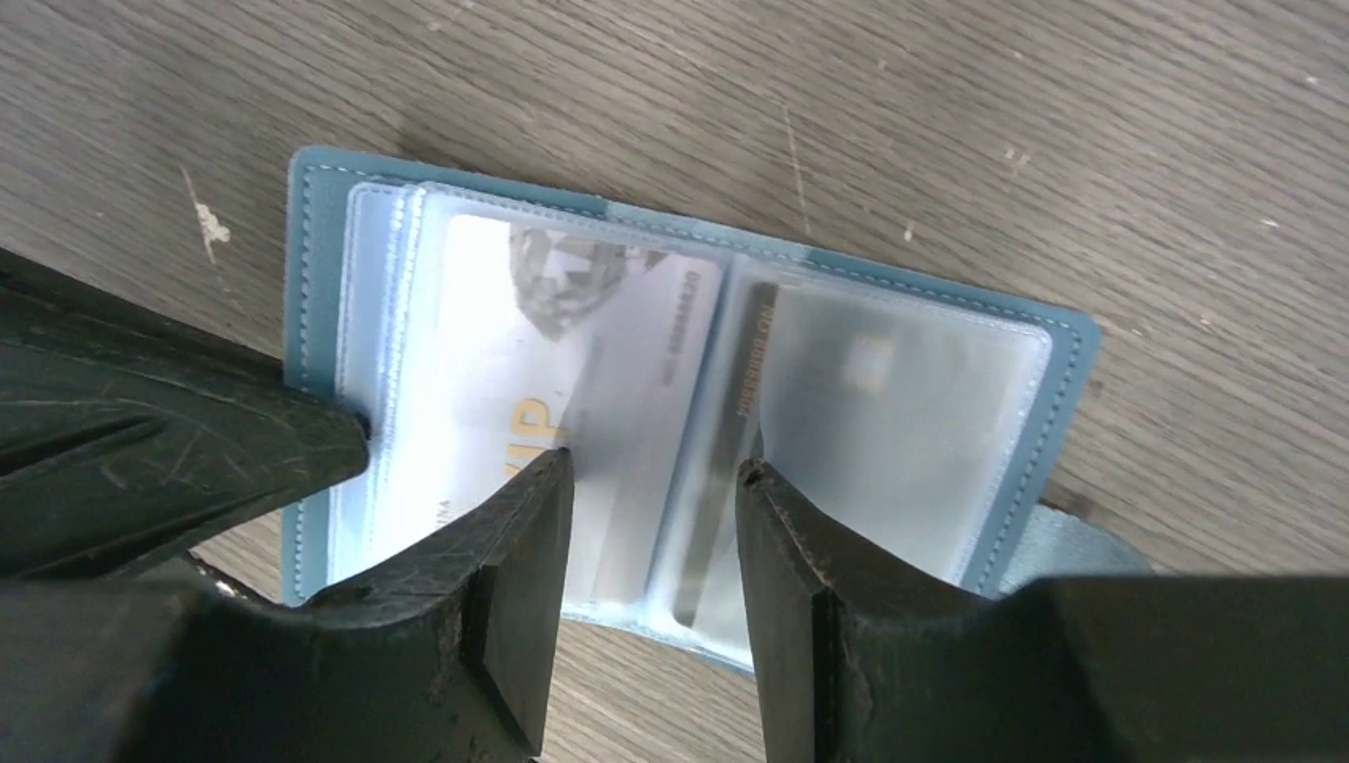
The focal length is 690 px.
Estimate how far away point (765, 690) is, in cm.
10.7
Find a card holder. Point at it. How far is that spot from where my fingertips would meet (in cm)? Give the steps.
Where the fingertips would meet: pixel (652, 473), depth ~ 14.9 cm
Card holder: pixel (532, 318), depth ~ 13.7 cm
Ahead = object depth - fingertip depth = 13.7 - 14.9 = -1.2 cm
Right of the fingertips ~ -2.4 cm
Down from the fingertips ~ -3.2 cm
Total distance = sqrt(ahead**2 + right**2 + down**2) = sqrt((-1.2)**2 + (-2.4)**2 + (-3.2)**2) = 4.2 cm
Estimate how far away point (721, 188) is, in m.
0.141
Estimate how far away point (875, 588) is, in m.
0.076
